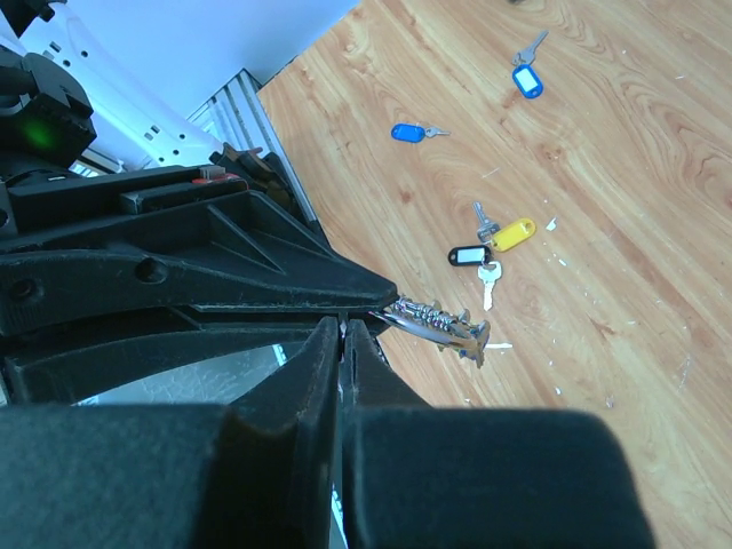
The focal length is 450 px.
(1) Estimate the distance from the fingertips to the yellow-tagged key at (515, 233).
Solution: 36.8 cm
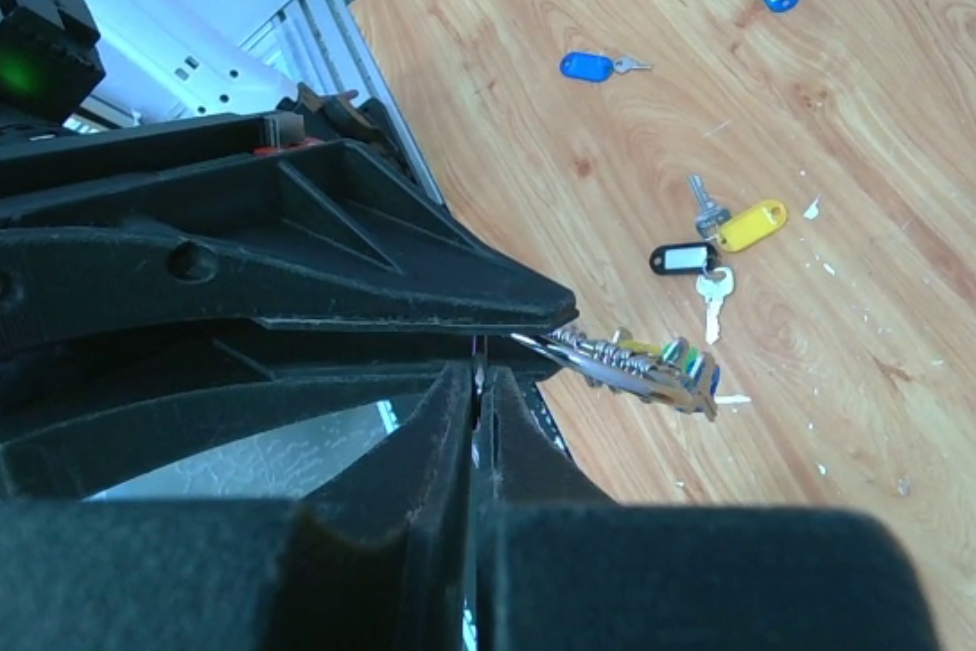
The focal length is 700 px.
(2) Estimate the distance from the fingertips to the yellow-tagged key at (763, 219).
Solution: 37.3 cm
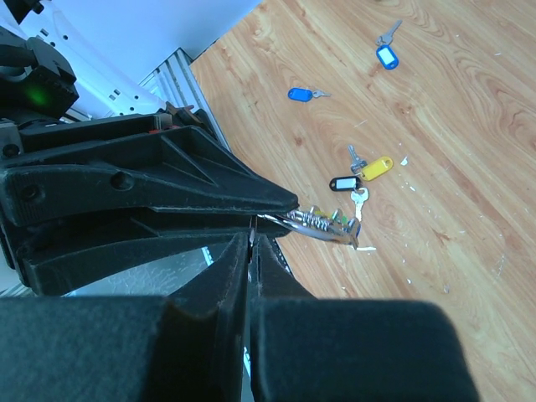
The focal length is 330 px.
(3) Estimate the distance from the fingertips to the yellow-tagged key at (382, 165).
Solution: 37.6 cm
